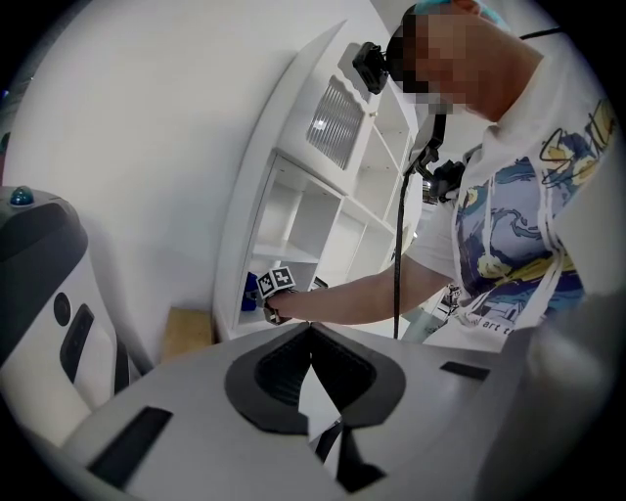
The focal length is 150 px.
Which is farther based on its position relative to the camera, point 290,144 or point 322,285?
point 322,285

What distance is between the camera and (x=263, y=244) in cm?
47.4

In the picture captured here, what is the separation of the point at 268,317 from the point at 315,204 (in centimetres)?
43.7

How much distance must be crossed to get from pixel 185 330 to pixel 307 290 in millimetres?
462

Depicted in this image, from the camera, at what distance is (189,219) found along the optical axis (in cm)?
40.5

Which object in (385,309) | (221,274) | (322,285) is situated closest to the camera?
(385,309)

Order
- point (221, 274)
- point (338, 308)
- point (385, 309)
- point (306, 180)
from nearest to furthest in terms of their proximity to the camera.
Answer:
1. point (385, 309)
2. point (338, 308)
3. point (306, 180)
4. point (221, 274)

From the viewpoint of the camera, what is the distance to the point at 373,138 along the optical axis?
1.645 ft

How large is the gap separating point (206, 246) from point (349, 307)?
1.663 feet

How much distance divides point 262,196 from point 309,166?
0.453 feet

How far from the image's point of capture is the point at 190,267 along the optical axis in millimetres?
448

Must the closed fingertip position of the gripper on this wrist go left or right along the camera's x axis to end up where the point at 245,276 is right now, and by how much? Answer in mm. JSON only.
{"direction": "left", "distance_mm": 182}

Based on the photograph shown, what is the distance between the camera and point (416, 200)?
1.684 metres

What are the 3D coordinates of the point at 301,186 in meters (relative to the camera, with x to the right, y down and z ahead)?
(-0.033, -0.224, 0.492)

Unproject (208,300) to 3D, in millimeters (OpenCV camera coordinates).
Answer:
(-428, 212, 529)

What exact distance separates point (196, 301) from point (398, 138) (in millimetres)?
1325

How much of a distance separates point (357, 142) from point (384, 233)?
0.736m

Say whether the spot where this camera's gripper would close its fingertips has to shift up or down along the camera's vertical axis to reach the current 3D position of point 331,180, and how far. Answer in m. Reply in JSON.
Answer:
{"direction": "up", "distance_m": 0.255}

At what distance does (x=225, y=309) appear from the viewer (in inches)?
16.24

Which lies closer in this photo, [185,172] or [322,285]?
[185,172]

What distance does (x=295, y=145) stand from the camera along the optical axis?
29.6 centimetres

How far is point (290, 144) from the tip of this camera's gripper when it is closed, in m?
0.346

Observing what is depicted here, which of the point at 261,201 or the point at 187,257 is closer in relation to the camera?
the point at 261,201

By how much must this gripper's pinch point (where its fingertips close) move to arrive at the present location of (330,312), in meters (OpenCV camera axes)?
(0.035, 0.089, 0.211)

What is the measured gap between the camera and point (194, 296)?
48.2 cm

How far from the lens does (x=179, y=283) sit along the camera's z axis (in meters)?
0.434

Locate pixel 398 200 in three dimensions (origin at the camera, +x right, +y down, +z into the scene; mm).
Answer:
(606, -349, 909)
